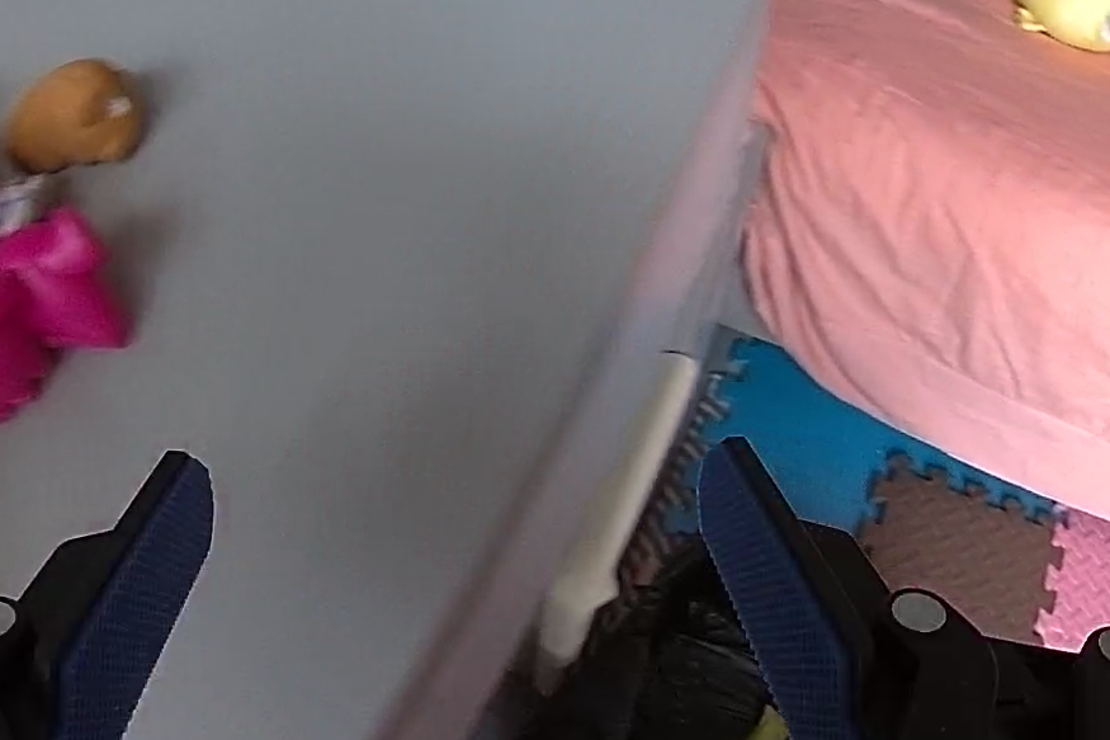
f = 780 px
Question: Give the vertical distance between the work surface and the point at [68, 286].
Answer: 2.4 centimeters

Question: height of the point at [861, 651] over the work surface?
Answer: 7.0 centimeters

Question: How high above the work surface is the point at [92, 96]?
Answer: 2.6 centimeters

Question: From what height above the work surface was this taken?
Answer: 15.1 centimeters

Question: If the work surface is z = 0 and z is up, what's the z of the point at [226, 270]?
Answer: 0.0 centimeters

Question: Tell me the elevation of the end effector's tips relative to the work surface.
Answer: 2.8 centimeters

